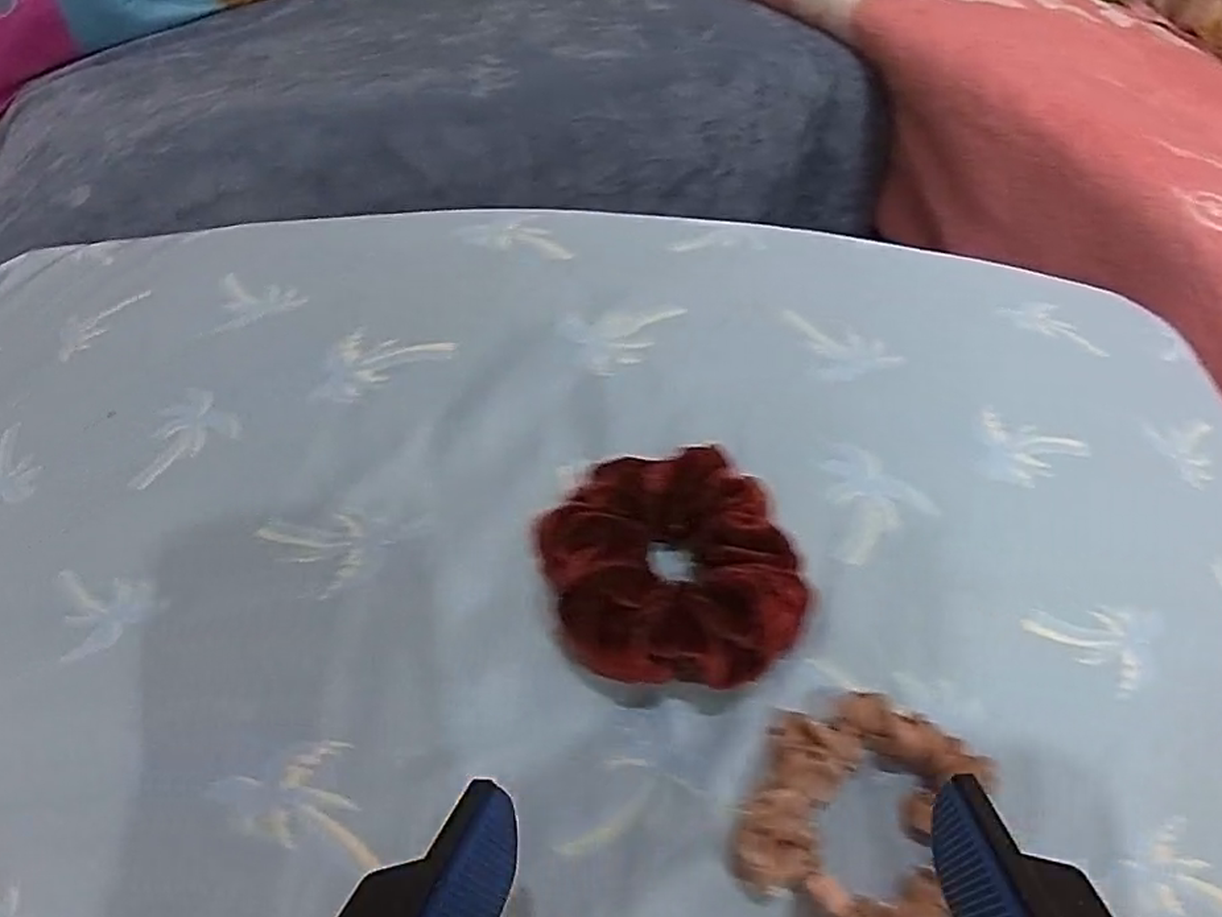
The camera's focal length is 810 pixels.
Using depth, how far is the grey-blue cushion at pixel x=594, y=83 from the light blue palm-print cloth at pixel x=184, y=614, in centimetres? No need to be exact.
About 46 cm.

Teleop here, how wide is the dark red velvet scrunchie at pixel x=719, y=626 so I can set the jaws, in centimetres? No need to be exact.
About 7 cm.

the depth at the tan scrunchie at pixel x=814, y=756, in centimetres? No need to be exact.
About 20 cm.

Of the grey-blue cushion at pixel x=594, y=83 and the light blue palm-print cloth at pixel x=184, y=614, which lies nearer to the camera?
The light blue palm-print cloth.

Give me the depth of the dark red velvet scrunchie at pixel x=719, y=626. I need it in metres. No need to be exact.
About 0.20 m.

